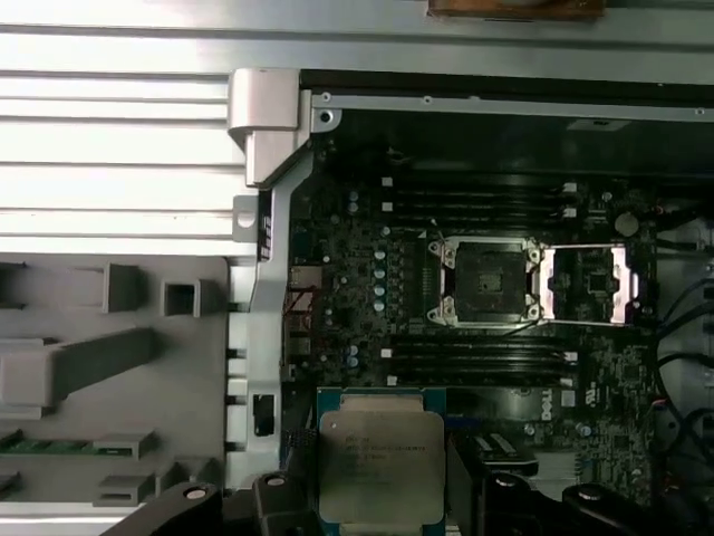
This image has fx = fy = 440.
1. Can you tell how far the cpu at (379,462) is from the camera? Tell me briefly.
Its depth is about 5.9 inches.
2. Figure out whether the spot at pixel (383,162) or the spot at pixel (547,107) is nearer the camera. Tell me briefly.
the spot at pixel (547,107)
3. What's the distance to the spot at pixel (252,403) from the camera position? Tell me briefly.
Close to 8.3 inches.
